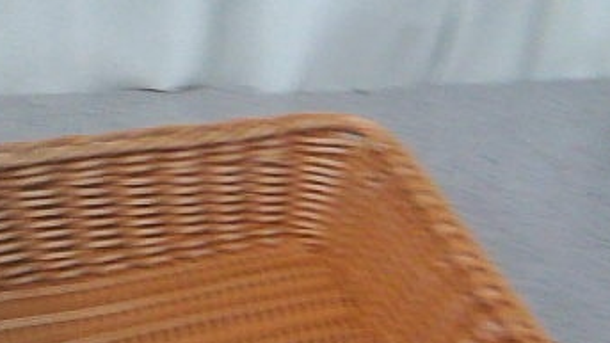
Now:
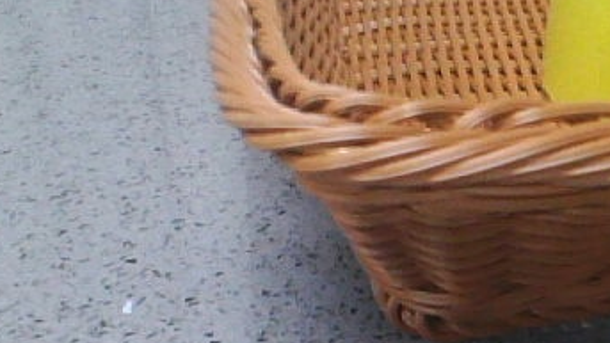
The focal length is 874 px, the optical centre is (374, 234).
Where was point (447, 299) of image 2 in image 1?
out of view
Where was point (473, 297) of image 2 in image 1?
out of view
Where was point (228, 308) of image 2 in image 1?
out of view
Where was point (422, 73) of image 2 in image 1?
out of view
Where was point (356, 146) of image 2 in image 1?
out of view
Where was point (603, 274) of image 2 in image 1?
out of view
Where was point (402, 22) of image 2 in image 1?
out of view
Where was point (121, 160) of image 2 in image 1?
out of view
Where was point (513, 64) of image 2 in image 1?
out of view
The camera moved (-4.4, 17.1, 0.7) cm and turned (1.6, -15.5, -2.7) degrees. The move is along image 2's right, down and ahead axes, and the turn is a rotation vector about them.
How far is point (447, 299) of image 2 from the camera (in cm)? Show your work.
Same point in image 1: out of view, so can't triangulate
Depth by eye ≈ 18.0 cm
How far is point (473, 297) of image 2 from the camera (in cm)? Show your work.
Same point in image 1: out of view, so can't triangulate
Depth by eye ≈ 17.9 cm
